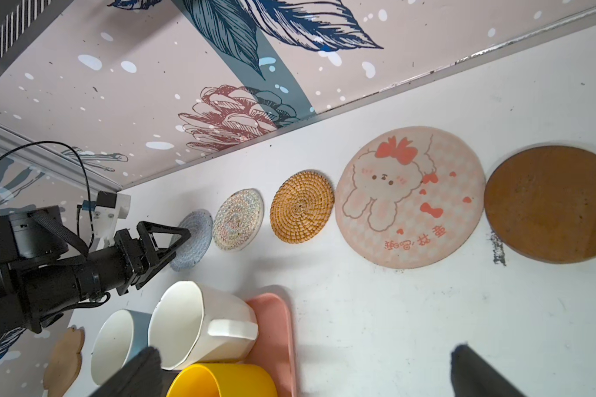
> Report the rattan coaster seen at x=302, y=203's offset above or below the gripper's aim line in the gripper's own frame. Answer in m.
0.121 m down
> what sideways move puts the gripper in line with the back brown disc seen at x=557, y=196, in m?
0.238 m right
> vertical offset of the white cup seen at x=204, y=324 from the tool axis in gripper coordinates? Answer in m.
0.155 m down
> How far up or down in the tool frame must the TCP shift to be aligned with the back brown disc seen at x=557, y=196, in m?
0.038 m down
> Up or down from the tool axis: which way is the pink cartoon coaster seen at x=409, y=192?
down
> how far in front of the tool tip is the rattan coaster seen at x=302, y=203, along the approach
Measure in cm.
31.9 cm
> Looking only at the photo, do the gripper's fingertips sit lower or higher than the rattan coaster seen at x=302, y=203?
lower
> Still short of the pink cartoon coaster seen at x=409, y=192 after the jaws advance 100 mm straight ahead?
yes
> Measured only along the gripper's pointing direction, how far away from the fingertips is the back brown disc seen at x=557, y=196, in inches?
7.0 in
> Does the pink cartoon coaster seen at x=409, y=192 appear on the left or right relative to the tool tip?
right
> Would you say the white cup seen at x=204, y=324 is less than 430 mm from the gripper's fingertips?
yes
